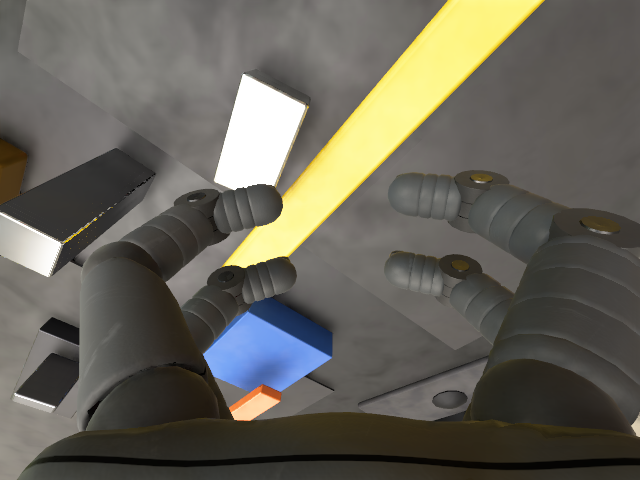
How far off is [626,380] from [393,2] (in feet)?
0.787

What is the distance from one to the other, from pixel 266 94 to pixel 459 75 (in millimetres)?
144

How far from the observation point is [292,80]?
22.6 cm

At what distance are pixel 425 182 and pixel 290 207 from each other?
0.648ft

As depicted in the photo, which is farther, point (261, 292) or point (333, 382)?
point (333, 382)

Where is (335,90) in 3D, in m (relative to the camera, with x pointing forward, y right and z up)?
(0.229, 0.012, 0.118)

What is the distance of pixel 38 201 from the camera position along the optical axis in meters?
0.191

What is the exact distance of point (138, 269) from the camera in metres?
0.070

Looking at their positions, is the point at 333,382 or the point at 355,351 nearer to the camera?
the point at 355,351

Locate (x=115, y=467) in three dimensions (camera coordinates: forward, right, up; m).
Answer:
(0.031, -0.022, -0.024)

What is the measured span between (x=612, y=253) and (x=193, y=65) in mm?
265

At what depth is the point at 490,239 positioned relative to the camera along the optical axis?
88 millimetres

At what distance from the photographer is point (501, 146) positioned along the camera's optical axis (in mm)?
248

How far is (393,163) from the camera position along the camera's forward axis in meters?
0.260

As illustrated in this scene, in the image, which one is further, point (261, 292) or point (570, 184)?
point (570, 184)

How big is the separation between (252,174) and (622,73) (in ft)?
0.949

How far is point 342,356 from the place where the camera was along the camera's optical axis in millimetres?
439

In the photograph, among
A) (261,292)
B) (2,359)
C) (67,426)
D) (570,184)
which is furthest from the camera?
(67,426)

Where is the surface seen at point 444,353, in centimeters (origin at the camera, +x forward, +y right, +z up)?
(42.6, 18.3, -16.7)

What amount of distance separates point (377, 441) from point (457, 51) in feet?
0.832

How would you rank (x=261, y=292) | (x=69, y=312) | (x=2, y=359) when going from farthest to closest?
(x=2, y=359)
(x=69, y=312)
(x=261, y=292)

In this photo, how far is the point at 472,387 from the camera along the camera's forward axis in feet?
1.495

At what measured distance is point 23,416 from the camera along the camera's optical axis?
581 millimetres
